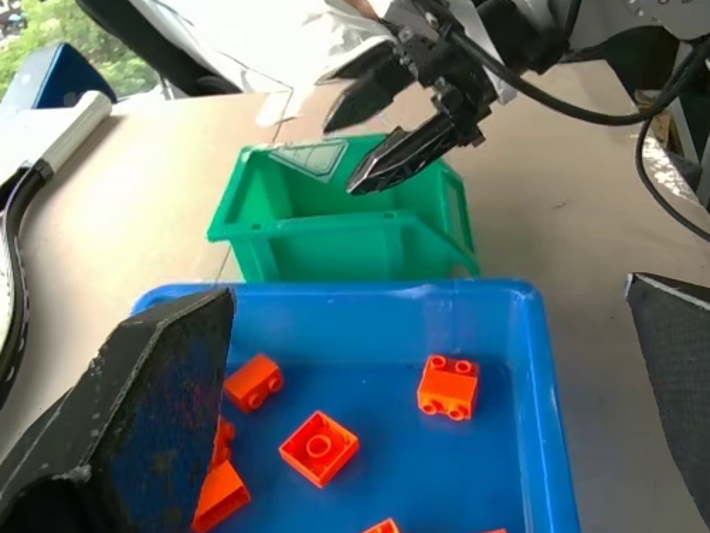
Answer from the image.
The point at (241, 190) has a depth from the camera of 396 millimeters.
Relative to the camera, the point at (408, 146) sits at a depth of 331 millimeters.
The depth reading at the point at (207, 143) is 639 millimeters.
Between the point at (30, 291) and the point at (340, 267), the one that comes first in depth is the point at (340, 267).
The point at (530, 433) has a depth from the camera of 256 millimeters.
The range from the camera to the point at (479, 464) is 281 millimeters.
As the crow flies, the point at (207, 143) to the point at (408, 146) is 371 millimeters.
